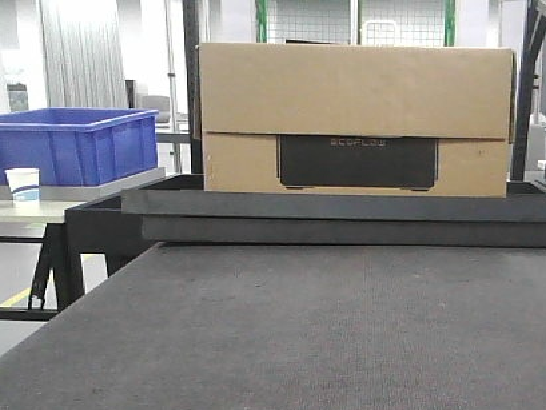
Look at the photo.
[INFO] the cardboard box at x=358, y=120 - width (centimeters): 21
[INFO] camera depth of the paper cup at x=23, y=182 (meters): 1.43
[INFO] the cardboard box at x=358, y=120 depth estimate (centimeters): 96
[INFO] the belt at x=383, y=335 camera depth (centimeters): 64
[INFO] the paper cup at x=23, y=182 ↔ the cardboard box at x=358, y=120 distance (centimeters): 86
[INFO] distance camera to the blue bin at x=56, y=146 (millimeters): 1491
